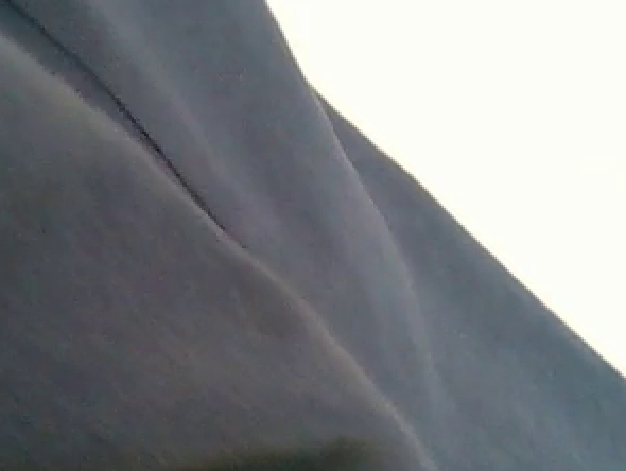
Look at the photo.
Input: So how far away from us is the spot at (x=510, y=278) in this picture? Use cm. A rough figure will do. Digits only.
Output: 19
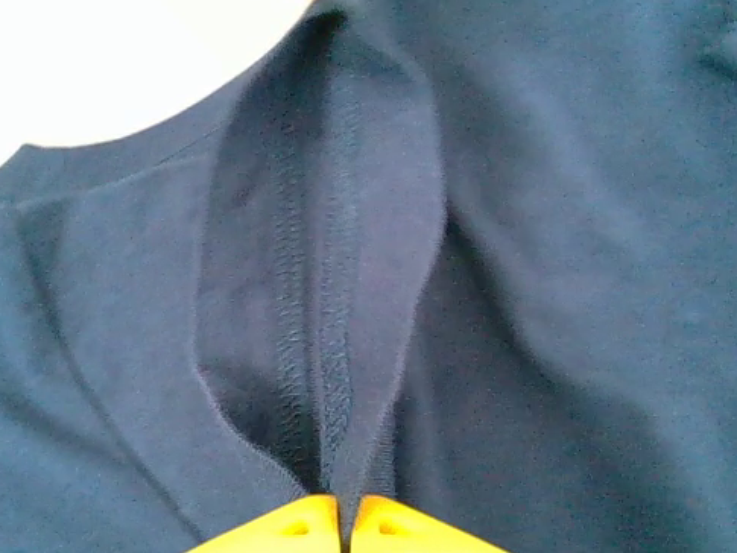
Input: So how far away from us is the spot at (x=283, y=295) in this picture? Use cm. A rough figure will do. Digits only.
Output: 15
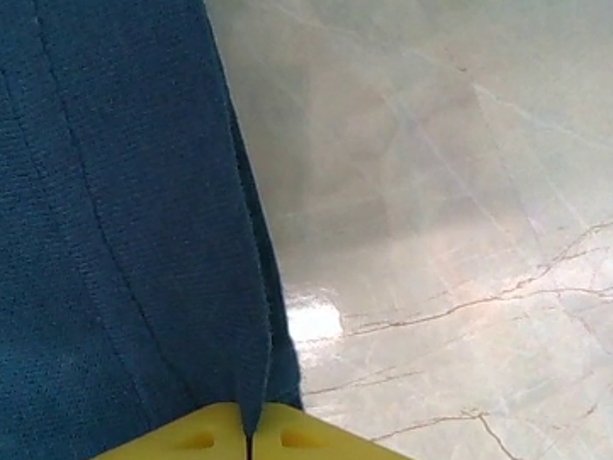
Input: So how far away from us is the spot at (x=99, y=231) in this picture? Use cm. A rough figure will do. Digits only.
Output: 10
